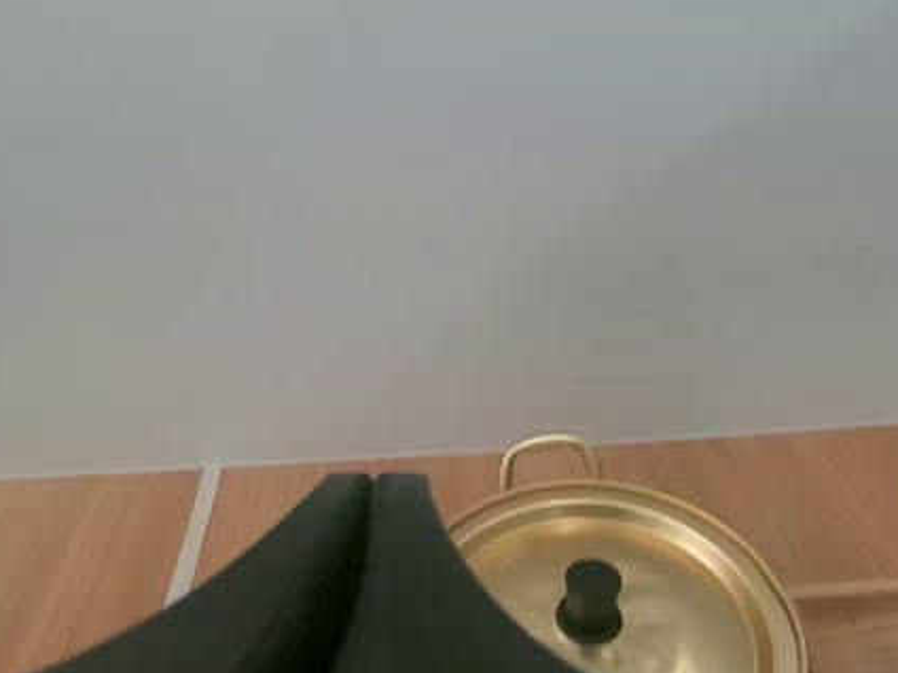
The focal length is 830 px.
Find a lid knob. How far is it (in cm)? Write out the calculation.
Pixel: (587, 612)
Opposite edges: (589, 559), (589, 642)
Span in the image = 642 - 559 = 83 px
Physical span: about 3.3 cm
Depth = focal length * physical span / span in the image = 830 * 3.3 / 83 = 33.0 cm
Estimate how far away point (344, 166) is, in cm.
44.8
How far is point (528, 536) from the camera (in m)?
0.396
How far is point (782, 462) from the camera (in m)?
0.533
